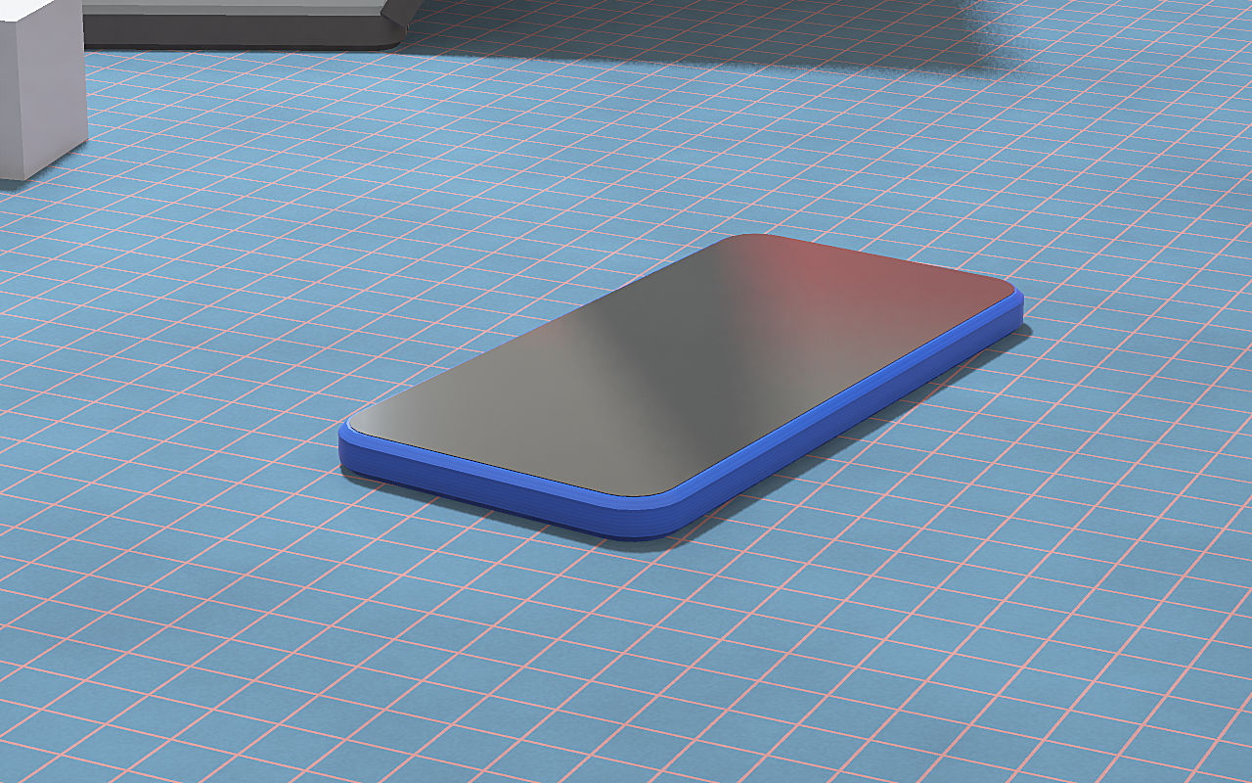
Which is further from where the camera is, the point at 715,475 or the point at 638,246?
the point at 638,246

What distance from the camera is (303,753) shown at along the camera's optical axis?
1.656 ft

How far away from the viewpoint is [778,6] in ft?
3.113

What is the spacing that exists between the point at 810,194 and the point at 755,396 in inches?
6.26

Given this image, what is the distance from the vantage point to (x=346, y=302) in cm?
70.2

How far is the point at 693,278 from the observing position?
0.692 metres

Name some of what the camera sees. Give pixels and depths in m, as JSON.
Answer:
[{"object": "phone", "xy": [681, 386], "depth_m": 0.632}]

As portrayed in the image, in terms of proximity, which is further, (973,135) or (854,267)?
(973,135)

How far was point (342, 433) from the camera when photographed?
61.1cm

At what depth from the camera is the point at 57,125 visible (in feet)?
2.622

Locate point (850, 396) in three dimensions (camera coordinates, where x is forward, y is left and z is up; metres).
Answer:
(0.630, -0.041, -0.001)

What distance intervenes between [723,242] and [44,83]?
0.177m

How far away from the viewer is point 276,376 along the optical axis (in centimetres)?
66.0

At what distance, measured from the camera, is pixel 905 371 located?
646mm

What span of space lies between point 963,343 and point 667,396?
0.071m

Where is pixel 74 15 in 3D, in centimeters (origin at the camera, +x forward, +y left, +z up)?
(80.3, 13.0, 8.9)

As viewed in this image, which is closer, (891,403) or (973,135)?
(891,403)

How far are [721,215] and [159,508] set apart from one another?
20.4cm
